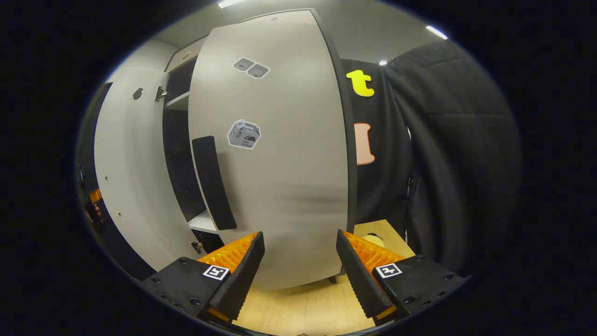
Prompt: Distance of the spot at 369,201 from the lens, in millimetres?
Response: Roughly 970 mm

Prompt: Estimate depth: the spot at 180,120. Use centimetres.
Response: Roughly 37.7 cm

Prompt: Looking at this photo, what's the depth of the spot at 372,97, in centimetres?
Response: Roughly 89.8 cm

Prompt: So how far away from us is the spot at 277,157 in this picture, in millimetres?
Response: Roughly 230 mm

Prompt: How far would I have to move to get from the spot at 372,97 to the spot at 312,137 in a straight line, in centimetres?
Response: Roughly 102.6 cm

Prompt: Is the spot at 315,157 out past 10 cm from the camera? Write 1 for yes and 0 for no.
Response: 1

